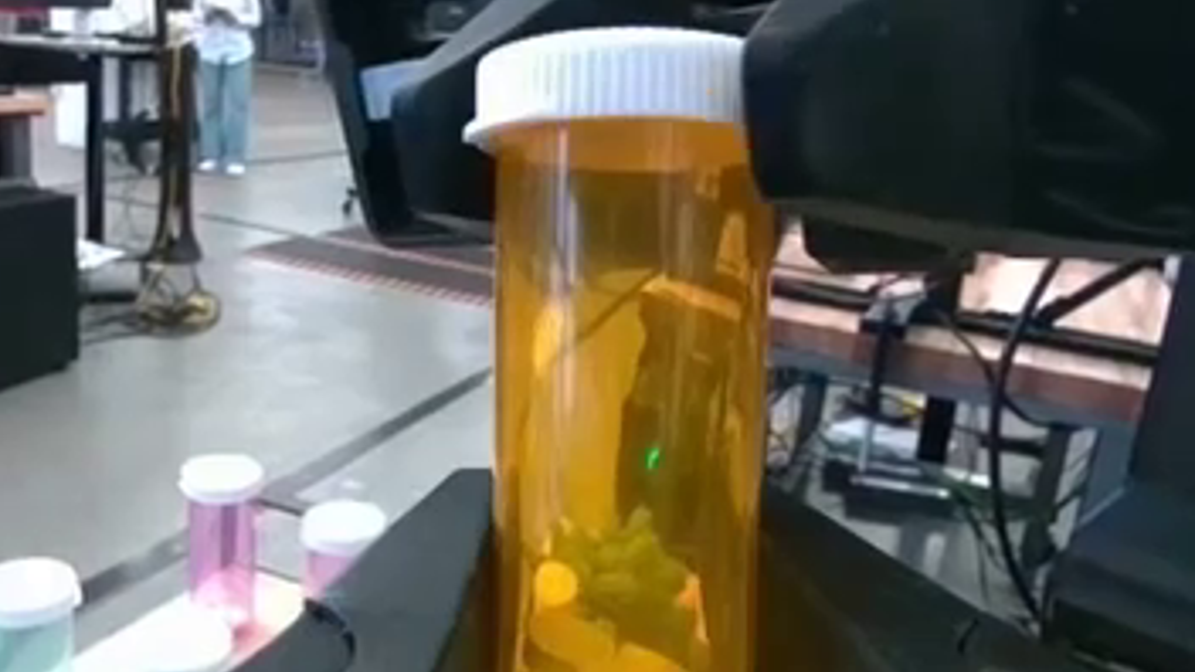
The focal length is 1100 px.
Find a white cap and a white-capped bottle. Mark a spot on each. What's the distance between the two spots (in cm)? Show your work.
White cap: at (612, 83), depth ≈ 8.5 cm
White-capped bottle: at (218, 531), depth ≈ 38.2 cm
Offset across the image ≈ 14.3 cm
Depth offset = 38.2 - 8.5 = 29.7 cm
Straight-line distance = sqrt(offset across the image^2 + depth offset^2) = sqrt(14.3^2 + 29.7^2) = 33.0 cm
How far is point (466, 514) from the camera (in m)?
0.09
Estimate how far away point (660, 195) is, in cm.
8.7
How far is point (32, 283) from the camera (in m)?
3.24
